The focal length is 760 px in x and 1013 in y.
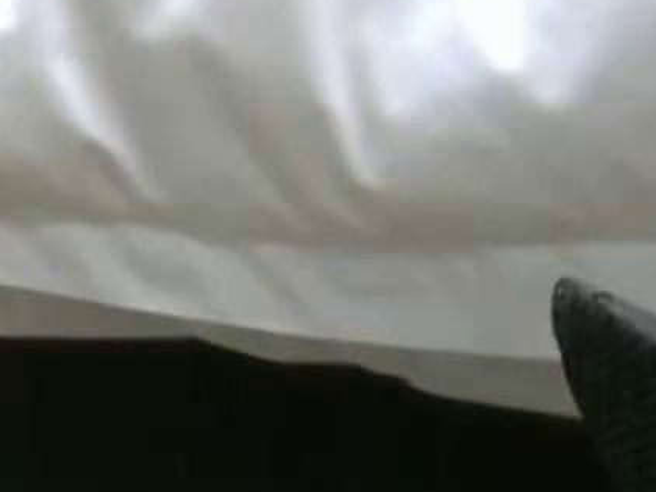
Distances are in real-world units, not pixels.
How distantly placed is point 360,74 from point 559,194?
3.65 inches

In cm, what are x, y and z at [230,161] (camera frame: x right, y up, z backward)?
(-4.5, 2.8, -34.5)

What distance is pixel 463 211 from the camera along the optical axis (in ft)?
1.150

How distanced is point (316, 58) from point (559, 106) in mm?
101

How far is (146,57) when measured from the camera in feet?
1.122

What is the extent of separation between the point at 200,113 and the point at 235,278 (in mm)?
60

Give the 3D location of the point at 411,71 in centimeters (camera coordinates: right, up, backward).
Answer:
(3.3, 5.5, -34.3)

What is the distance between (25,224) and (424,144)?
0.617 feet

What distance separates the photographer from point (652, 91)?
344 mm

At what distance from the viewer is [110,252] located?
0.359m

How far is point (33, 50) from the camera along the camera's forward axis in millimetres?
342

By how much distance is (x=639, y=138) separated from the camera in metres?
0.346

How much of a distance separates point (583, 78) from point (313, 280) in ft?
0.419

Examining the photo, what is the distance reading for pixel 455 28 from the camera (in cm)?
34.4

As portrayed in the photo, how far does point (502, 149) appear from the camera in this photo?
0.346 metres

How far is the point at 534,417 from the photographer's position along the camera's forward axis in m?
0.414

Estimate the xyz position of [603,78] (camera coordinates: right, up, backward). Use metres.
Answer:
(0.109, 0.050, -0.344)
